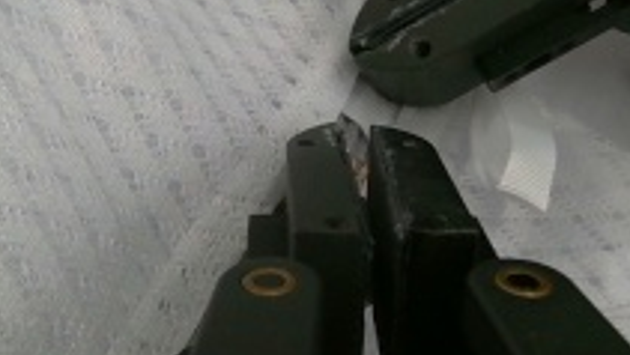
- Is it more than 10 cm from the camera to the point at (x=616, y=264)?
A: No
B: Yes
- B: Yes
- how far apart the point at (x=491, y=293) and the point at (x=607, y=237)
A: 8.0 cm
B: 4.6 cm
C: 14.0 cm
D: 2.6 cm
- A: 8.0 cm
- Compare the point at (x=607, y=237) with the point at (x=249, y=111): which one is closer to the camera?
A: the point at (x=249, y=111)
B: the point at (x=607, y=237)
- A: the point at (x=249, y=111)
- What's the as-the-crow-flies distance from the point at (x=616, y=264) to the point at (x=249, y=111)?
A: 8.3 cm
B: 5.8 cm
C: 17.4 cm
D: 12.0 cm
- A: 8.3 cm
- Compared with the point at (x=368, y=10), is the point at (x=491, y=293) closer to the camera?
A: No
B: Yes
- B: Yes
- depth of the point at (x=279, y=37)
A: 6.1 cm
B: 12.3 cm
- B: 12.3 cm
- Depth of the point at (x=13, y=234) from the viewer?
A: 9.0 cm
B: 5.4 cm
- A: 9.0 cm
